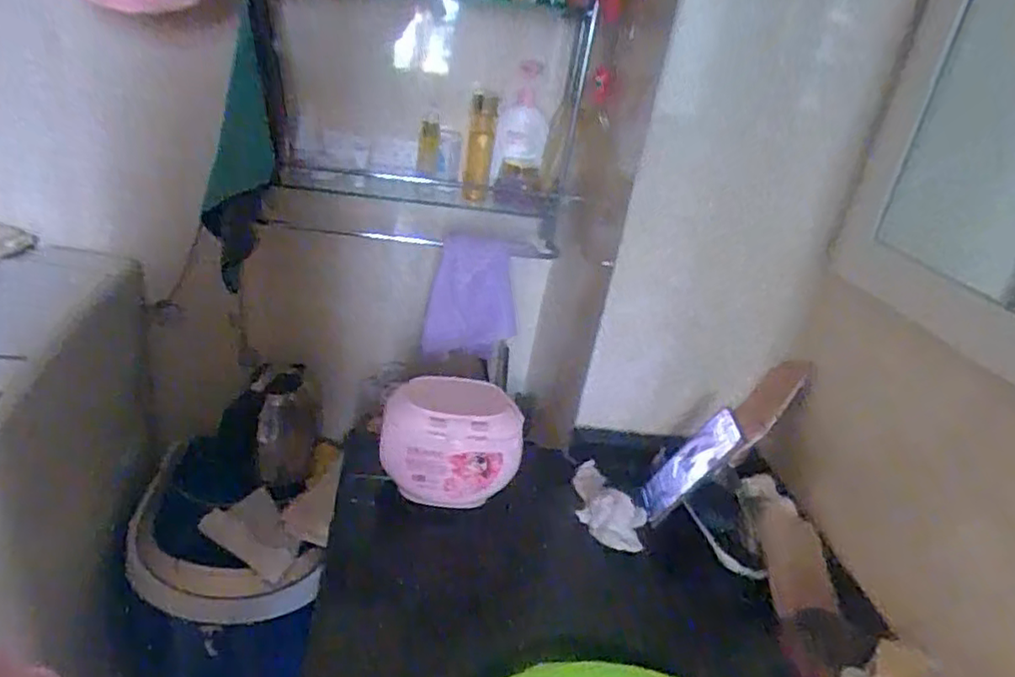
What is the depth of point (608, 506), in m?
0.853
